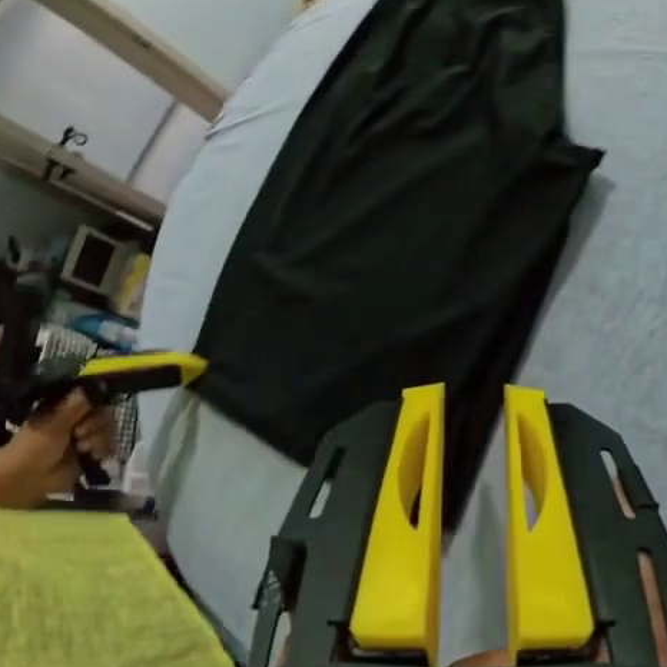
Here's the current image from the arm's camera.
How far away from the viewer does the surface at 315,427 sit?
about 35.2 cm
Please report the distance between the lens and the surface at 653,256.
about 20.8 cm
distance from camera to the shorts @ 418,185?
about 36.3 cm
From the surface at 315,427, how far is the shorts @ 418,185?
about 23.8 cm
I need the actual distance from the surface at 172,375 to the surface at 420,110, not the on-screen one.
about 40.4 cm
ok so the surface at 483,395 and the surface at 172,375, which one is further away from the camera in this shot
the surface at 172,375
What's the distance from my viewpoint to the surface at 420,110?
about 39.7 cm
